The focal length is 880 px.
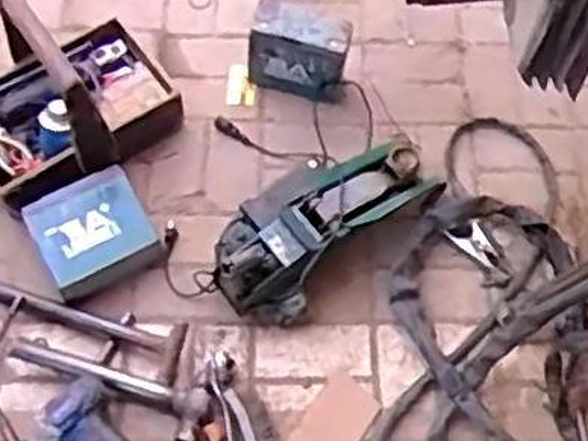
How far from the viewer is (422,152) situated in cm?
160.8

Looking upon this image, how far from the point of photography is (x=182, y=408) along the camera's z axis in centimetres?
136.3

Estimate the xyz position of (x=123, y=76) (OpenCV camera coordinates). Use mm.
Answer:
(-298, -252, 1542)

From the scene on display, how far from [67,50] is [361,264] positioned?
24.90 inches

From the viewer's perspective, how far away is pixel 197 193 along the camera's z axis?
153.5cm

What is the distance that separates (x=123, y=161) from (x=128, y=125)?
0.232 ft

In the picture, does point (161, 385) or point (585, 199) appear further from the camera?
point (585, 199)

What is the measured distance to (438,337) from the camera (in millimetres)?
1476

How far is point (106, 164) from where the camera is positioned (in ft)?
4.81

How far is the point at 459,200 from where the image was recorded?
5.104 ft

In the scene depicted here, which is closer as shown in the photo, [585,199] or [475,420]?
[475,420]

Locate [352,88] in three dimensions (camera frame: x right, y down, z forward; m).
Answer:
(0.108, -0.245, 1.618)

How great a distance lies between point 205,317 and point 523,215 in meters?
0.57

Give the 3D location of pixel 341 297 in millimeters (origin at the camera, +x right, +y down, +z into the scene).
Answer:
(80, 127, 1471)

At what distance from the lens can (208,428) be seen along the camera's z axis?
1357 millimetres

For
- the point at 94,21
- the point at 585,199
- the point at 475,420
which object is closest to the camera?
the point at 475,420

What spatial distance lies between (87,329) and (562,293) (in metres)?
0.73

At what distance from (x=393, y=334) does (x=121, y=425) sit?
1.460ft

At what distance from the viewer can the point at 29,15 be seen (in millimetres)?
1335

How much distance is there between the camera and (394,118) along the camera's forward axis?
1633mm

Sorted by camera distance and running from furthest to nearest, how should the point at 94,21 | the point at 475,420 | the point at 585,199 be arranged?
the point at 94,21 > the point at 585,199 > the point at 475,420

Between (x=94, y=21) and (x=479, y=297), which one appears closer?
(x=479, y=297)

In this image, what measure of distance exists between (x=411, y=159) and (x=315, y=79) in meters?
0.25
